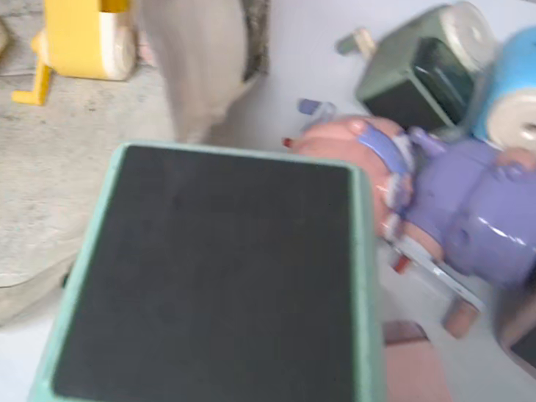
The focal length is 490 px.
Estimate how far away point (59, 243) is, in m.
0.335
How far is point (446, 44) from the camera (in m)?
0.331
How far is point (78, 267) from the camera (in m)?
0.082
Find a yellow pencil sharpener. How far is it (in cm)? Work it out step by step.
Pixel: (86, 44)
Opposite edges: (44, 28), (136, 49)
Apparent span = sqrt((136 - 44)^2 + (49 - 28)^2) = 94 px
Physical span: about 7.2 cm
Distance from the camera = focal length * physical span / apparent span = 490 * 7.2 / 94 = 37.5 cm
